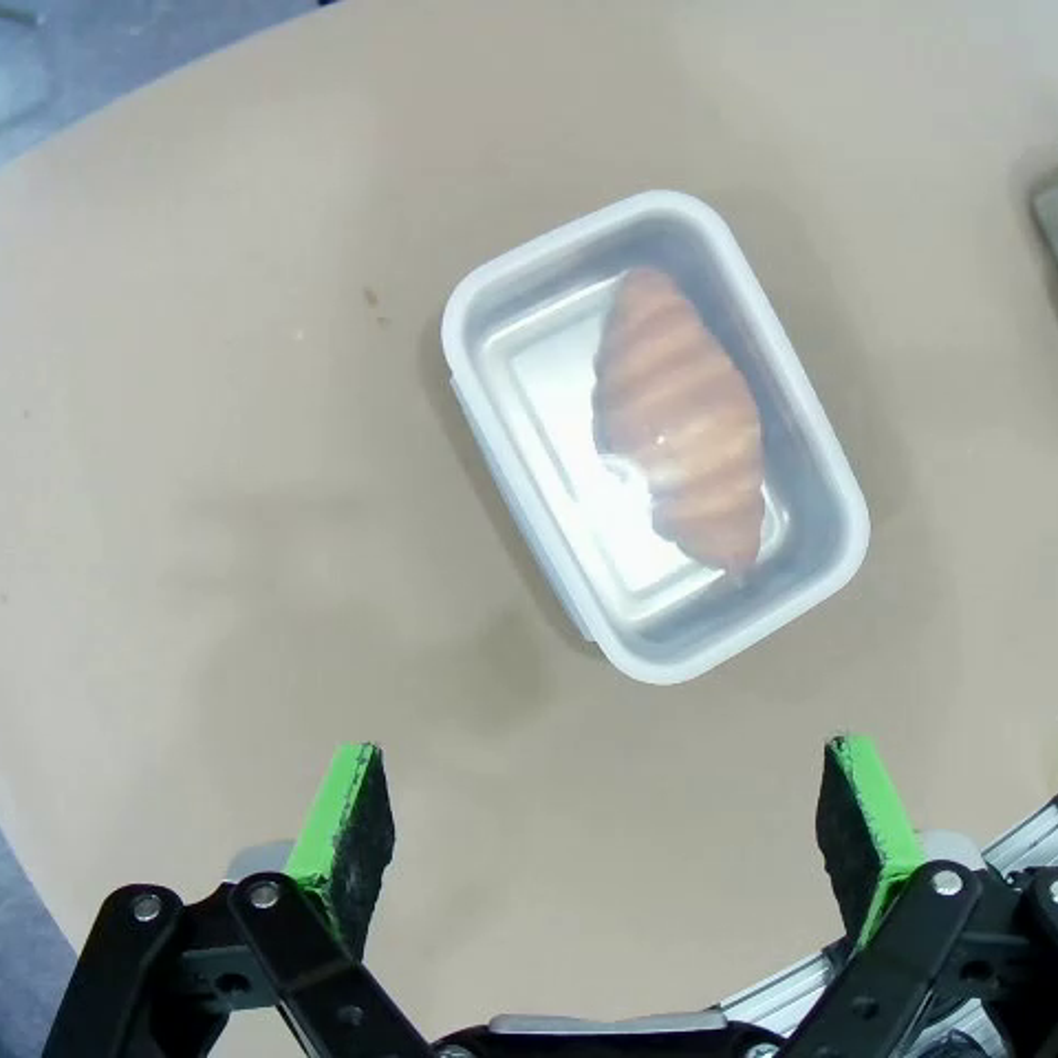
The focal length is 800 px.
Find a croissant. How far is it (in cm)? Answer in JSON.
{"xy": [675, 406], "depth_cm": 34.1}
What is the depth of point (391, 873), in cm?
37.6
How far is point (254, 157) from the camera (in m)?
0.345
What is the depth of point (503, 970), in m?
0.387
